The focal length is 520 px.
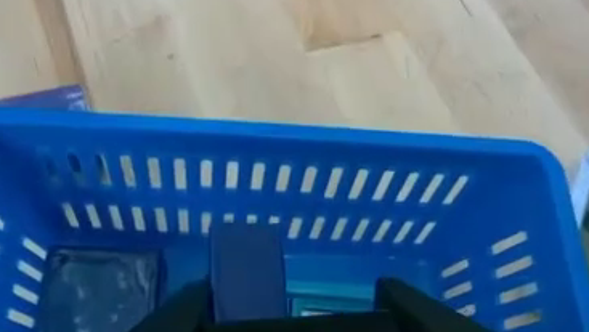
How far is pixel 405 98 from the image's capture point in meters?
0.214

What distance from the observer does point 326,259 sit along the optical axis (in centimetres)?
16.9

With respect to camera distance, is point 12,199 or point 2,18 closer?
point 12,199

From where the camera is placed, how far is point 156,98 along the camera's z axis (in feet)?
0.647

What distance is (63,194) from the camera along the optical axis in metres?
0.140

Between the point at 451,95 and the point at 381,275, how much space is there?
0.286 ft

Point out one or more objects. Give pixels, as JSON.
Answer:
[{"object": "navy block", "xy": [247, 271]}]

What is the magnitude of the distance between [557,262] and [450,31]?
0.442 ft

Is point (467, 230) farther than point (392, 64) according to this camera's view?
No

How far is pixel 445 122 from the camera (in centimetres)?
21.2

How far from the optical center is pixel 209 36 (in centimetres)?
21.5

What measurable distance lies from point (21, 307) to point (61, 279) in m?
0.014

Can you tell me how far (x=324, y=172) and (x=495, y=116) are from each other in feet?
0.361

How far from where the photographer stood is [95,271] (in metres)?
0.148

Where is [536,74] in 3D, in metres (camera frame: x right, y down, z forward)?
(0.101, -0.038, 0.230)

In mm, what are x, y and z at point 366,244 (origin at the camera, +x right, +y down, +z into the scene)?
(22, 25, 165)

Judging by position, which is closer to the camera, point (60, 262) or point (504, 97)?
point (60, 262)

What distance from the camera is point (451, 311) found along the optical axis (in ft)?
0.288
